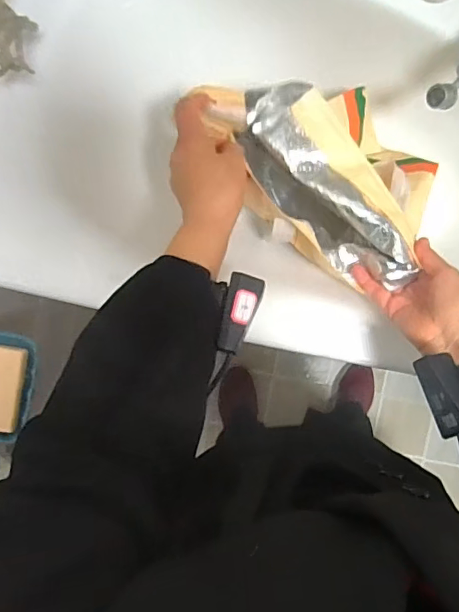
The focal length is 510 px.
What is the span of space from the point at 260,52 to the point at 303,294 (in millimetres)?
327

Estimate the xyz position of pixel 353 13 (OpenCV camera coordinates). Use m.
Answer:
(0.154, -0.355, 0.640)

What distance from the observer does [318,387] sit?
1.376 metres

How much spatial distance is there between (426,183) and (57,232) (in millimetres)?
424

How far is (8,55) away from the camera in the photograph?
1.547ft

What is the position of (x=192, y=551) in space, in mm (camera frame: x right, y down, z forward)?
(-22, 149, 298)

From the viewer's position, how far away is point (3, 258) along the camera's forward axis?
594mm

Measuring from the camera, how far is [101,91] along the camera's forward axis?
2.043ft

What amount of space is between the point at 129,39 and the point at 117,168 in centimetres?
14.7

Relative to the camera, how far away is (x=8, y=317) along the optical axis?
77.4 cm

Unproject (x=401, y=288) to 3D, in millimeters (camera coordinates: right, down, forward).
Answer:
(190, -18, 542)

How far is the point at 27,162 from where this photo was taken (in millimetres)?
597

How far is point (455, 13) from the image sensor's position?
57.3 cm

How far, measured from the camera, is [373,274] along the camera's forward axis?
54.4cm

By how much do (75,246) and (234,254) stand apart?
0.184m

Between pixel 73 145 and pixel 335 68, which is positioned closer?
pixel 73 145

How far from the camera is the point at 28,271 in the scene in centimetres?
59.6

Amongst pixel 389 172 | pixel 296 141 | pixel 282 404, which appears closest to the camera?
pixel 296 141

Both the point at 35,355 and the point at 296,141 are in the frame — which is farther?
the point at 35,355

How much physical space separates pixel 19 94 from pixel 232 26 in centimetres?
26.9

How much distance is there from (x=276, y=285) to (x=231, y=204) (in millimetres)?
161

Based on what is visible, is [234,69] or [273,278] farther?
[234,69]

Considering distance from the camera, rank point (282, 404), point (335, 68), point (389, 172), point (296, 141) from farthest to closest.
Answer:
point (282, 404)
point (335, 68)
point (389, 172)
point (296, 141)
